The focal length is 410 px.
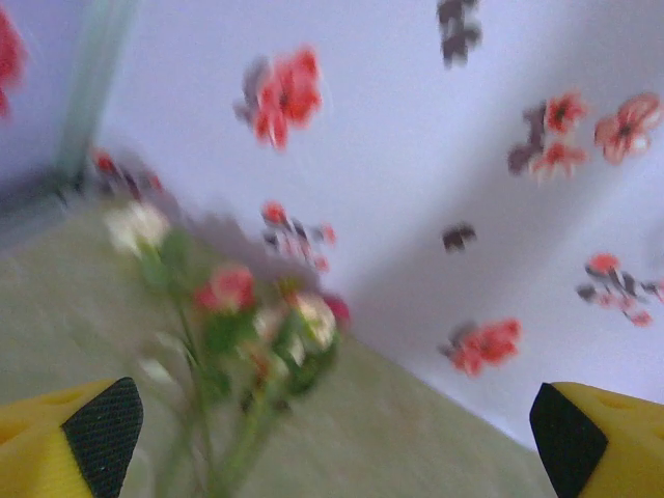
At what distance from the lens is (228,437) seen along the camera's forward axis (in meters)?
0.398

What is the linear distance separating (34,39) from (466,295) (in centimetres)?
55.7

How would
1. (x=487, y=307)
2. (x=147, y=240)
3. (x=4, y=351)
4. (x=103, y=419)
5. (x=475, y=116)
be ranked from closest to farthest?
(x=103, y=419), (x=4, y=351), (x=475, y=116), (x=147, y=240), (x=487, y=307)

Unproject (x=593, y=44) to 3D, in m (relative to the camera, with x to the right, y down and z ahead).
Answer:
(0.252, -0.197, 0.389)

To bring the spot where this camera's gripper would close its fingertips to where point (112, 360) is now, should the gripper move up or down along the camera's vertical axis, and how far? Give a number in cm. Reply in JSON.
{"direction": "down", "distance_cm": 7.8}

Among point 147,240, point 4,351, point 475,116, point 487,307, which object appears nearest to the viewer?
point 4,351

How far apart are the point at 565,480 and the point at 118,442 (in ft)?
0.304

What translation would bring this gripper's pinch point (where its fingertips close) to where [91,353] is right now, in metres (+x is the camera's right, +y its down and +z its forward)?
(-0.229, 0.069, 0.288)

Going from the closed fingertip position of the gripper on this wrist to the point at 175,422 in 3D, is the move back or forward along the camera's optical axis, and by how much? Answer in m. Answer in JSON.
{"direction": "forward", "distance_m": 0.285}

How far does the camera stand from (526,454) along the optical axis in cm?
62.6

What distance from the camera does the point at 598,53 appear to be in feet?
1.285

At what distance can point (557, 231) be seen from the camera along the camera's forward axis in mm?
478

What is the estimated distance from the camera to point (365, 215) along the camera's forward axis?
513 mm

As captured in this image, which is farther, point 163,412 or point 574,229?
point 574,229

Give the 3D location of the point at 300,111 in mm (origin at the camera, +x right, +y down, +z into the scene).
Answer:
(-37, -158, 470)

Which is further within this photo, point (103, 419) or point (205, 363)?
point (205, 363)

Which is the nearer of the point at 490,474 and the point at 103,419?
the point at 103,419

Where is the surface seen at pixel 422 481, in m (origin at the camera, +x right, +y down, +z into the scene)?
(0.109, 0.280, 0.485)

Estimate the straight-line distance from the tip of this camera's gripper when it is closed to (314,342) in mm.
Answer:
423

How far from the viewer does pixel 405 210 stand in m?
0.500

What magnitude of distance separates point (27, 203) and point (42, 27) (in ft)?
0.663

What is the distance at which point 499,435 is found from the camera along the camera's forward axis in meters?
0.625

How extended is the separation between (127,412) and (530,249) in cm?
49.8

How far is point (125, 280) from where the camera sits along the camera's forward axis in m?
0.460

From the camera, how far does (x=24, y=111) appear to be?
0.434 meters

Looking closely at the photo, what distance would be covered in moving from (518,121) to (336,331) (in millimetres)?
331

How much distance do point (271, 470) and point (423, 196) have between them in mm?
340
